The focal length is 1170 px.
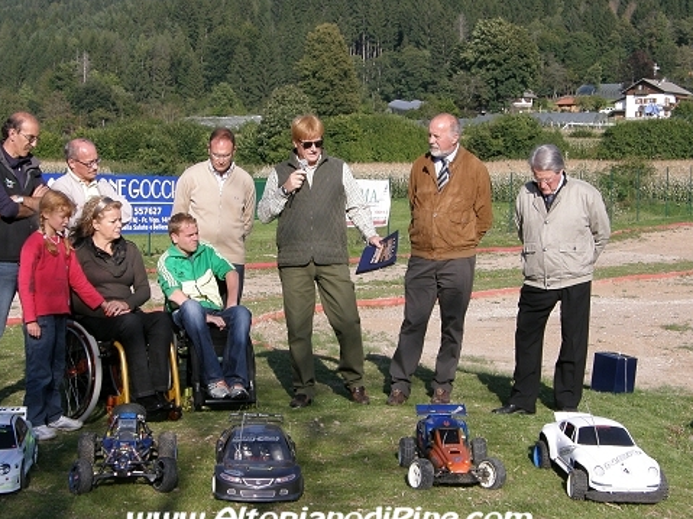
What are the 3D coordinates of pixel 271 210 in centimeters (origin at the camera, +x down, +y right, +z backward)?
(-40, -62, -954)

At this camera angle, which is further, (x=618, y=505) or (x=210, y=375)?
(x=210, y=375)

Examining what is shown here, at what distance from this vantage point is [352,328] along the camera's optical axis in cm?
984

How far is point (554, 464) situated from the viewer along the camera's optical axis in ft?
25.7

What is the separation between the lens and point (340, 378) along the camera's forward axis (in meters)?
11.4

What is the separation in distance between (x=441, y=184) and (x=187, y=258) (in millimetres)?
2198

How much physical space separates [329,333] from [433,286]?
5.93 meters

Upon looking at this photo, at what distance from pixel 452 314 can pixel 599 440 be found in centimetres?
244

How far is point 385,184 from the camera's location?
109 feet

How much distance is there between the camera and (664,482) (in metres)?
7.23

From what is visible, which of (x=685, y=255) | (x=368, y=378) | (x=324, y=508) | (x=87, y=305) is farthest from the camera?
(x=685, y=255)

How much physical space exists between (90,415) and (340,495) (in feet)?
8.52

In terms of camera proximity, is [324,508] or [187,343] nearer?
[324,508]

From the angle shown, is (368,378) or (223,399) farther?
(368,378)

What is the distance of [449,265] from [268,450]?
307 cm

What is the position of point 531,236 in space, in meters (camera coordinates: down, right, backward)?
(-0.19, 1.53, -9.63)

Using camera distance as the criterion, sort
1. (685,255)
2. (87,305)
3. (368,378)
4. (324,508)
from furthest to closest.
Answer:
(685,255), (368,378), (87,305), (324,508)

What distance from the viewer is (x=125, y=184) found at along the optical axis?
26844 mm

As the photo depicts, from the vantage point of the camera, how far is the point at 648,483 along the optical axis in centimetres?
715

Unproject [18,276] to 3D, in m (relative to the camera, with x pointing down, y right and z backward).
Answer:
(0.13, -2.54, -9.00)

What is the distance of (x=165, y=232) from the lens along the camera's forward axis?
92.4ft

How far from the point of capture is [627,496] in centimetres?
715

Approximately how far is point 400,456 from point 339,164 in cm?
288
